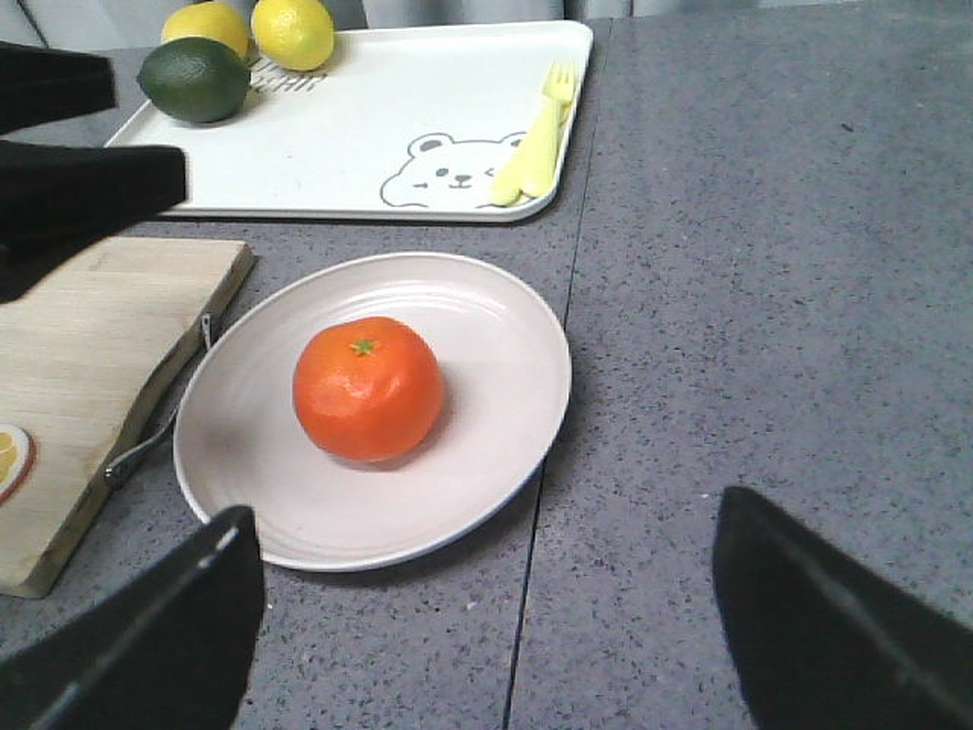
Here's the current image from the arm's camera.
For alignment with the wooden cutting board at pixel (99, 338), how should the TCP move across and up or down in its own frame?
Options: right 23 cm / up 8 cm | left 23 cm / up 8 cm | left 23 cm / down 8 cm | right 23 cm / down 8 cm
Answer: left 23 cm / down 8 cm
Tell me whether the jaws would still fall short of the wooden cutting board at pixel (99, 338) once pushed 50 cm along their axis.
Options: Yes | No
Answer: No
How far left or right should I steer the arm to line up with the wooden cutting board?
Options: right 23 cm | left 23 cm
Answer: left 23 cm
